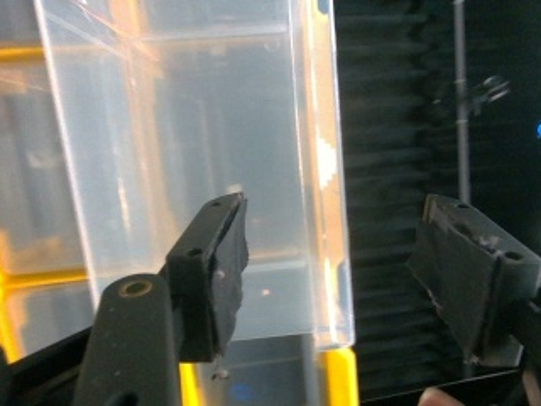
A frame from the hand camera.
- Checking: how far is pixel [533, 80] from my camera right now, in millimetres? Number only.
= 2169
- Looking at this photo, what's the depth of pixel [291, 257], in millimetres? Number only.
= 216
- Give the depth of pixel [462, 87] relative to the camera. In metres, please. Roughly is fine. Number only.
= 2.05
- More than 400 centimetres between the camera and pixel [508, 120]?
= No.
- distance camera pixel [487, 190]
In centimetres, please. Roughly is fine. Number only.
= 225
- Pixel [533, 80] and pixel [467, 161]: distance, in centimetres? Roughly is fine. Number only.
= 66
